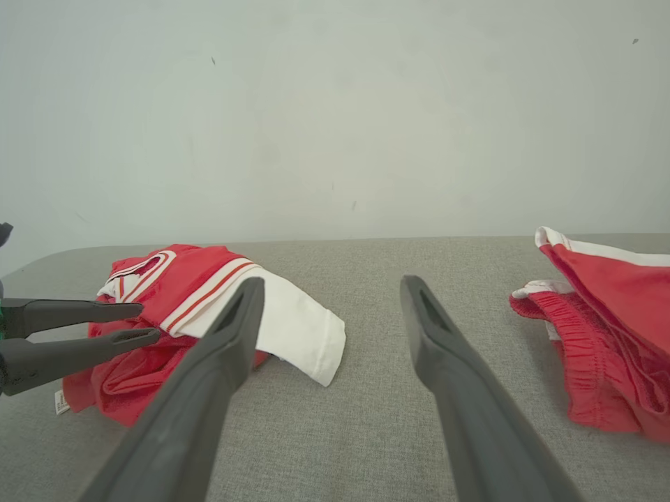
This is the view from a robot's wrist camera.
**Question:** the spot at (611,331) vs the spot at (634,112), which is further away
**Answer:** spot at (634,112)

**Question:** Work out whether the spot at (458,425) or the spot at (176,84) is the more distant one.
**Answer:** spot at (176,84)

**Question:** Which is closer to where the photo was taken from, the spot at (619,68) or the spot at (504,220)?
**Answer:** spot at (619,68)

